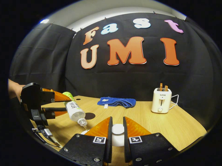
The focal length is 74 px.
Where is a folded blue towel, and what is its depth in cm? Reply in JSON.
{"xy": [117, 101], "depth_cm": 54.4}
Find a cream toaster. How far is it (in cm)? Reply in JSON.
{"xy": [161, 100], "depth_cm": 32.5}
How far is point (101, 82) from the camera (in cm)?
69.4
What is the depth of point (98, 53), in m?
0.656
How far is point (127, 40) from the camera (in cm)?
52.0
